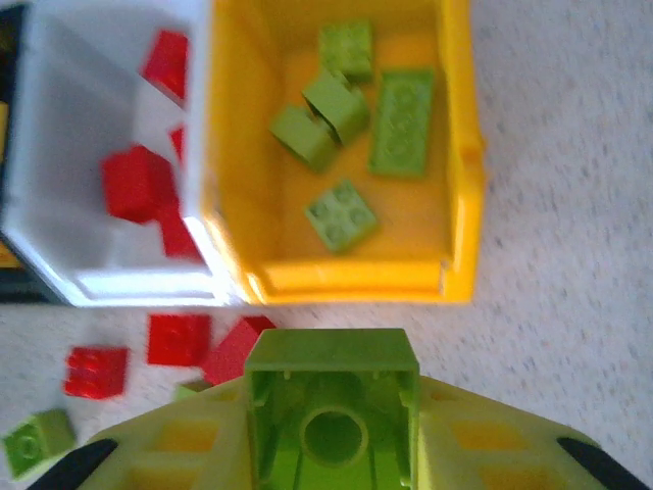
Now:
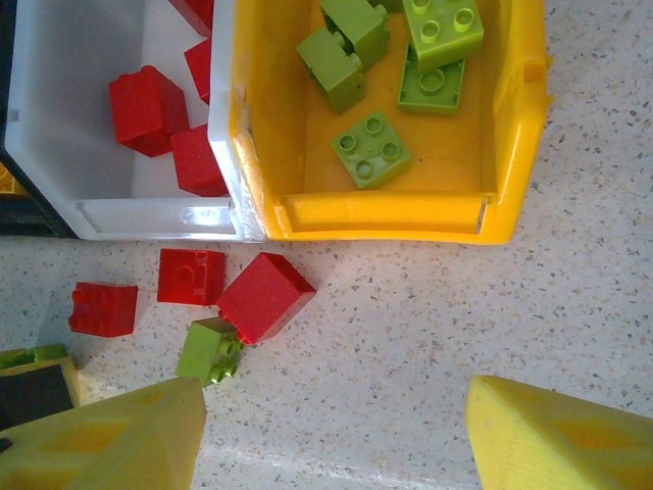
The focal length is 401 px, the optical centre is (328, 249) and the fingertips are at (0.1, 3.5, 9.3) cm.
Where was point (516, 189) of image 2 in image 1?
[468, 255]
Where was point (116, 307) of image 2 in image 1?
[108, 370]
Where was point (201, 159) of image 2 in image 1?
[184, 229]
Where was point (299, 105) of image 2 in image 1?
[274, 177]
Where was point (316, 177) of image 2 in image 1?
[293, 239]
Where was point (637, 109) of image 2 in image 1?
[586, 167]
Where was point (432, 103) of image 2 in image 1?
[400, 169]
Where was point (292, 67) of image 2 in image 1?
[266, 144]
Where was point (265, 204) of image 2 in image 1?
[239, 273]
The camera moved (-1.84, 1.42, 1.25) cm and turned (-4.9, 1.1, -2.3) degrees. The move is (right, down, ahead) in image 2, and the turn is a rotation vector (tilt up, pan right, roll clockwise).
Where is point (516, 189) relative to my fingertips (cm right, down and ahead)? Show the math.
Match in image 1: (468, 255)
Lens distortion: small
Without the rotation = (468, 255) rotated by (4.9, -1.1, 2.3) degrees = (460, 226)
Disparity in x = 460 − 516 = -56 px
Pixels from centre = 460 − 328 = 132 px
Depth = (focal length × move right − pixels from centre × move ahead) / disparity = (401 × (-1.84) − 132 × 1.25) / (-56) = (-737.84 − 165) / (-56) = -902.84 / (-56) = 16.1 cm
Right of the camera = (x − centre x) × depth / focal length = (516 − 328) × 16.1 / 401 = 7.5 cm
Down from the camera = (y − centre y) × depth / focal length = (189 − 249) × 16.1 / 401 = -2.4 cm
Offset = (right, down, depth) − fingertips = (7.5, -2.4, 16.1) − (0.1, 3.5, 9.3) = (7.4, -5.9, 6.8) cm
Between the fingers? no
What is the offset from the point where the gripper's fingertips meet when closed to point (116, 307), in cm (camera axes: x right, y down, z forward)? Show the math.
Match in image 1: (108, 370)
Lens distortion: small
Without the rotation = (108, 370) rotated by (4.9, -1.1, 2.3) degrees = (99, 326)
Disparity in y = 326 − 307 = 19 px
Pixels from centre = 326 − 249 = 77 px
Depth = (focal length × move down − pixels from centre × move ahead) / disparity = (401 × 1.42 − 77 × 1.25) / 19 = (569.42 − 96.25) / 19 = 473.17 / 19 = 24.9 cm
Right of the camera ≈ -13.3 cm
Down from the camera ≈ 3.7 cm
Offset = (right, down, depth) − fingertips = (-13.3, 3.7, 24.9) − (0.1, 3.5, 9.3) = (-13.4, 0.2, 15.6) cm
Between the fingers? no
